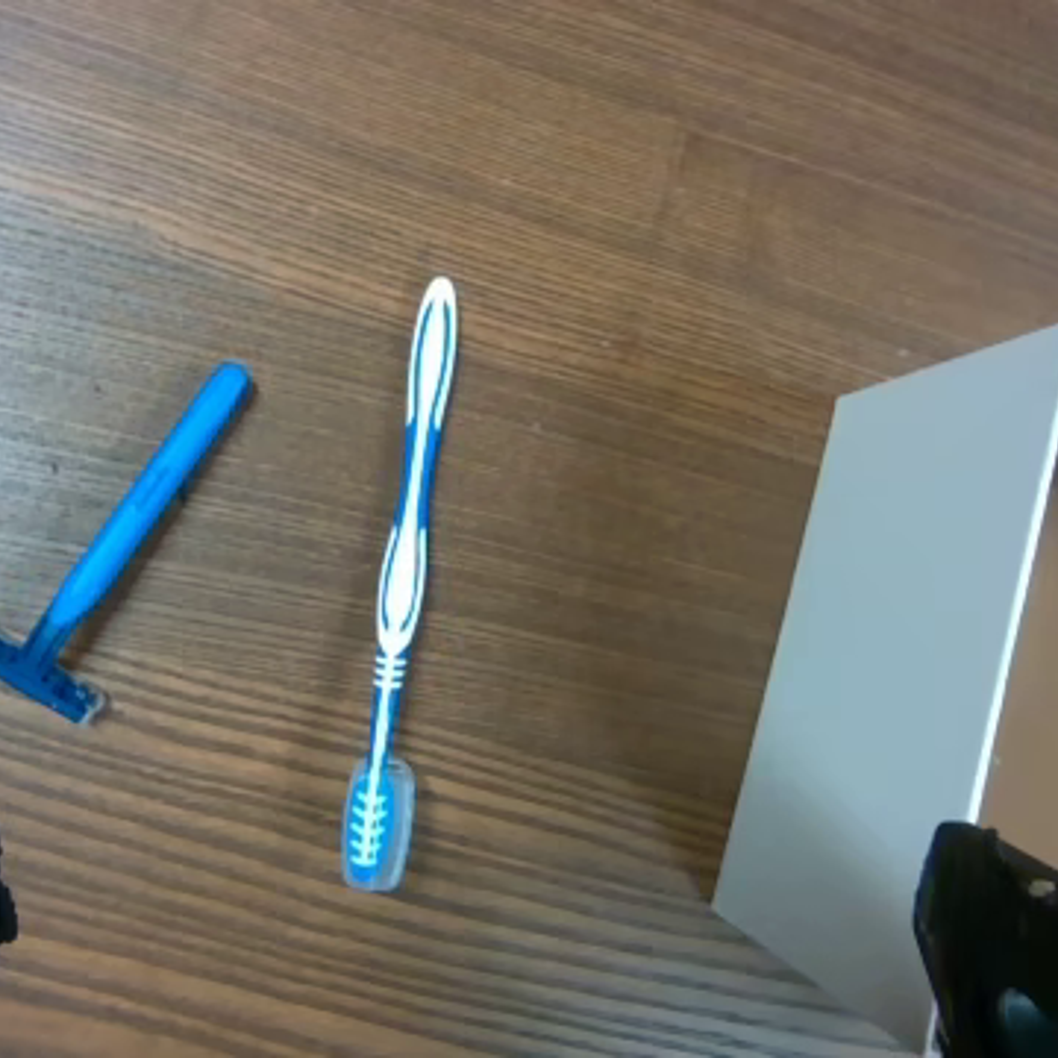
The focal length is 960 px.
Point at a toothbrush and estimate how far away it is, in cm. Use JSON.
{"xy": [377, 833], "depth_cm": 27.4}
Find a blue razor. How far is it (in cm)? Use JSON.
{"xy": [24, 665], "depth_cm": 26.4}
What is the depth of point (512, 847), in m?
0.303
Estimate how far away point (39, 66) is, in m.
0.288
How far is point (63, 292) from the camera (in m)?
0.285
